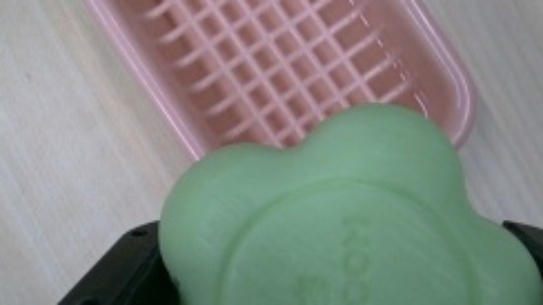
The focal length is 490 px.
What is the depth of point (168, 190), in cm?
17.9
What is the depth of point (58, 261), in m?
0.18
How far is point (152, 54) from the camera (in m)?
0.15
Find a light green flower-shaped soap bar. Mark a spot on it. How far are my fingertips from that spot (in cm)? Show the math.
Where the fingertips would meet: pixel (329, 241), depth: about 11.2 cm
Light green flower-shaped soap bar: pixel (361, 294), depth: about 6.7 cm
Forward = object depth - fingertip depth = 6.7 - 11.2 = -4.5 cm
Right of the fingertips: about 0.1 cm
Down from the fingertips: about 0.5 cm
Total distance = sqrt(forward^2 + right^2 + down^2) = sqrt((-4.5)^2 + 0.1^2 + 0.5^2) = 4.5 cm
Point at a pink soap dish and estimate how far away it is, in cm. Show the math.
Pixel: (265, 36)
Edge pixels: (121, 52), (452, 52)
Span in the image = 452 - 121 = 331 px
True span: about 10.2 cm
Distance from the camera = focal length * true span / span in the image = 490 * 10.2 / 331 = 15.1 cm
